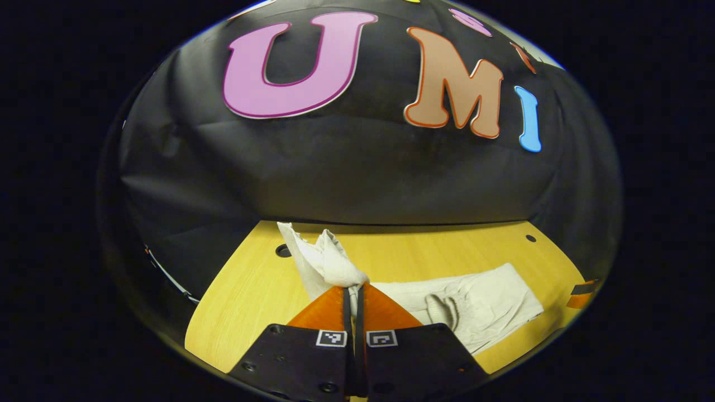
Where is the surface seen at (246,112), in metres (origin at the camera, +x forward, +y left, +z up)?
(0.258, 0.219, 0.206)

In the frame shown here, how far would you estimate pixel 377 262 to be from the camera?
0.376m

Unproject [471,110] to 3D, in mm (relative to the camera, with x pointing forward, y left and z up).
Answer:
(302, -271, 251)

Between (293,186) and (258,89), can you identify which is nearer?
(258,89)

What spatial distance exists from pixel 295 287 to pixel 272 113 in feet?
1.240

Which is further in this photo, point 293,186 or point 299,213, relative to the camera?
point 299,213

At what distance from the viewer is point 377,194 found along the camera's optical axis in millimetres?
411

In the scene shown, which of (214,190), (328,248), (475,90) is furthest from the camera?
(214,190)

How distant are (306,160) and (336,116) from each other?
0.117 meters

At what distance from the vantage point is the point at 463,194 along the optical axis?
43.6 cm

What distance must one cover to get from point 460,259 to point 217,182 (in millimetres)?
654

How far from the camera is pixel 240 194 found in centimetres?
39.0

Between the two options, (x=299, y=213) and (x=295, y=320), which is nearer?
(x=295, y=320)

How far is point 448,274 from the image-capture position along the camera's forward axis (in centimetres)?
32.9

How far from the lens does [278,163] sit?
34.0 centimetres

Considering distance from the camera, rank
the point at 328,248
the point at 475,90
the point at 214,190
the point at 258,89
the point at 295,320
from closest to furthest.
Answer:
the point at 295,320 → the point at 328,248 → the point at 258,89 → the point at 475,90 → the point at 214,190

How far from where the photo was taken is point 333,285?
0.421 feet

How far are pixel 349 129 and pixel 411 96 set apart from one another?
0.148m

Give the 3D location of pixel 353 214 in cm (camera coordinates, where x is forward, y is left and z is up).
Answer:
(44.9, 0.8, -3.0)

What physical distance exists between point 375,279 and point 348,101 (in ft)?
1.278

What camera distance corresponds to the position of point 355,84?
255 mm

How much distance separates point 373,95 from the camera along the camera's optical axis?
0.272 m

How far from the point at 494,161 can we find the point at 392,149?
1.080ft
